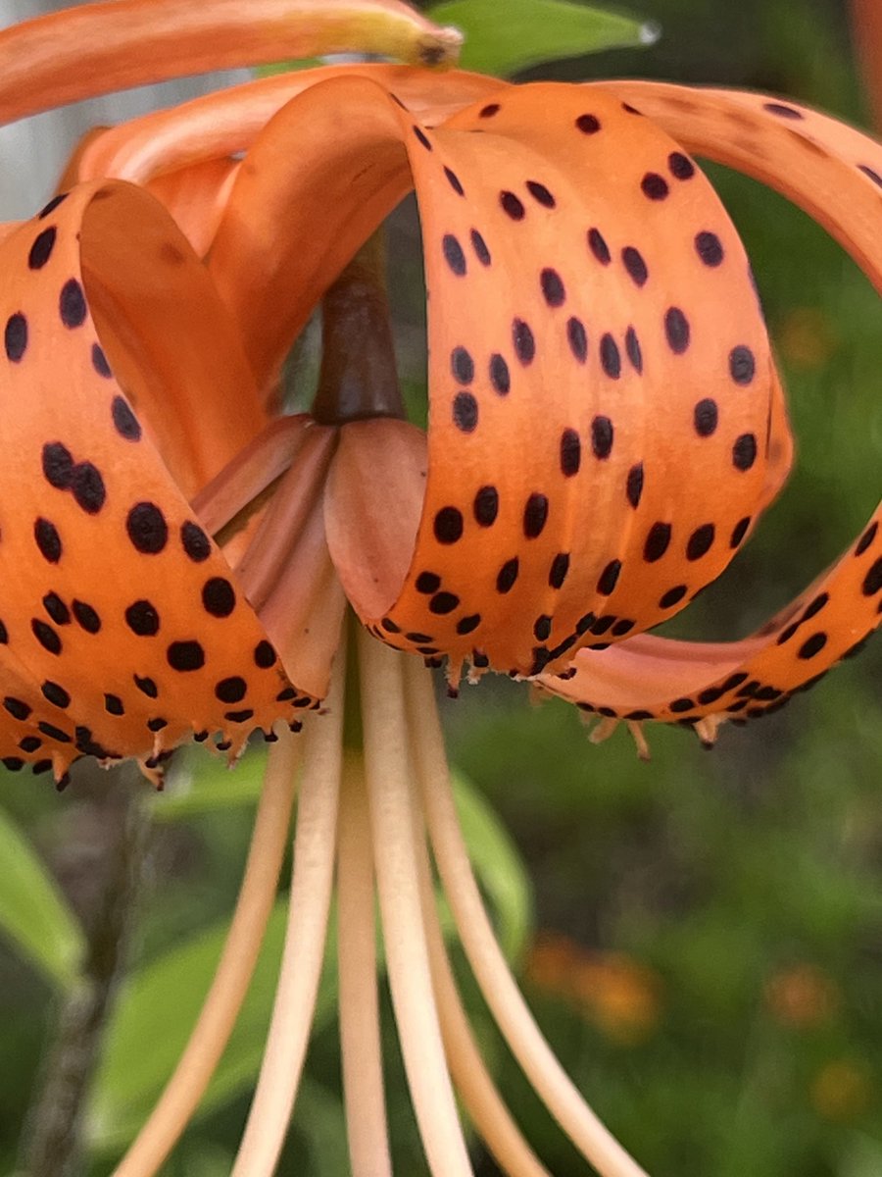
**Question:** Find the distance between the dark brown stem segment at 359,345 and the camera. [centimetres] Round it. Leave out the unit.
**Answer:** 14

**Question:** The dark brown stem segment at 359,345 and the green leaf at 174,1020: distance in centimetres? Round it. Leave out the unit.
**Answer:** 9

**Question:** Which is closer to where the photo was taken from, the recurved orange petal at 251,116 or the green leaf at 174,1020?
**Answer:** recurved orange petal

